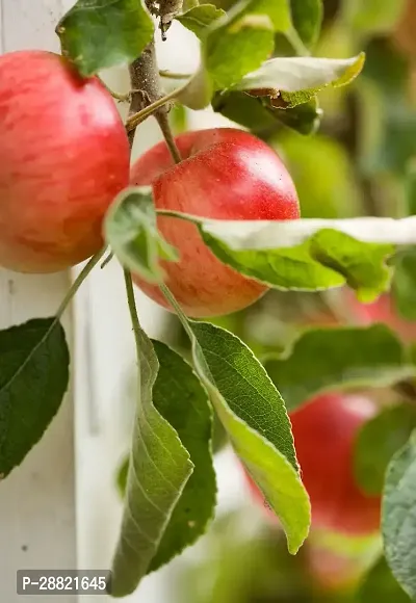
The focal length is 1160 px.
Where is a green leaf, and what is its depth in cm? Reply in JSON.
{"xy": [149, 479], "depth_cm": 40.5}
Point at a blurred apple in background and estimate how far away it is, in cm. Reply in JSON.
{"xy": [333, 463], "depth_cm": 61.7}
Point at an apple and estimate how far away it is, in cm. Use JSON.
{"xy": [212, 194], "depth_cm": 40.1}
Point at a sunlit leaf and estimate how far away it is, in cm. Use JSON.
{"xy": [253, 421], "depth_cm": 39.8}
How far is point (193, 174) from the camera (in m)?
0.405
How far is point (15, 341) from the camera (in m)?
0.462
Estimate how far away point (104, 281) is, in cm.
55.0
